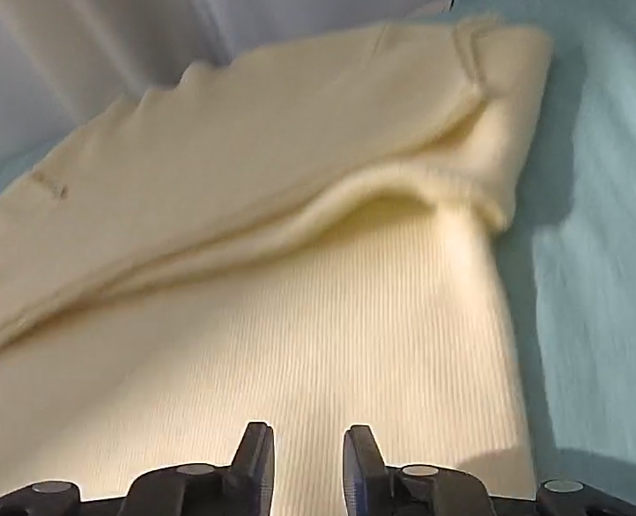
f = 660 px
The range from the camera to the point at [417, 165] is 25.5 centimeters.
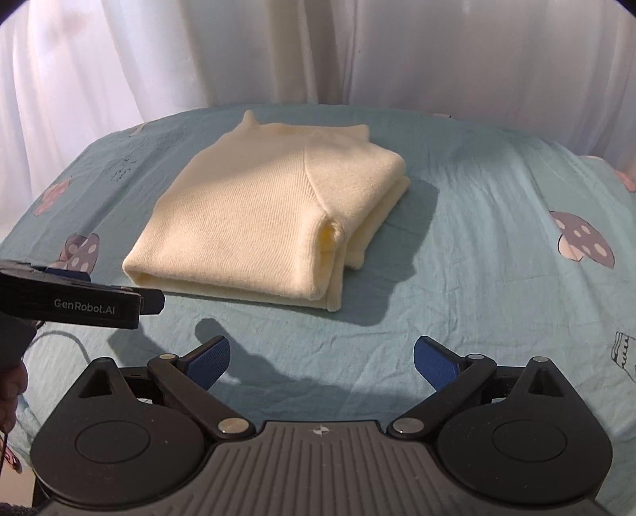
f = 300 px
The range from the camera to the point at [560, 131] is 43.1 centimeters.
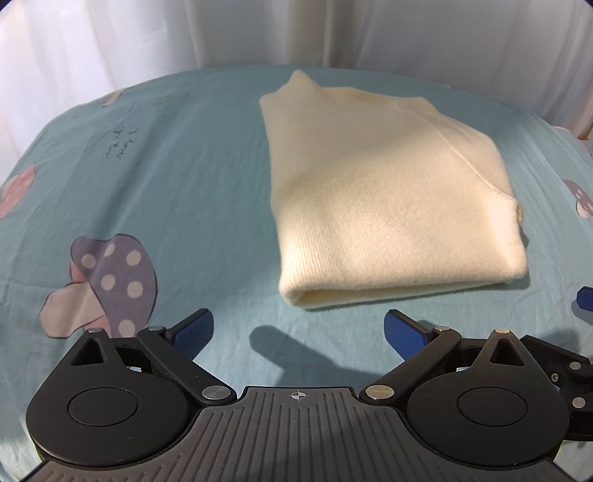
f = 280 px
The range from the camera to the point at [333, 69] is 39.2 centimeters.
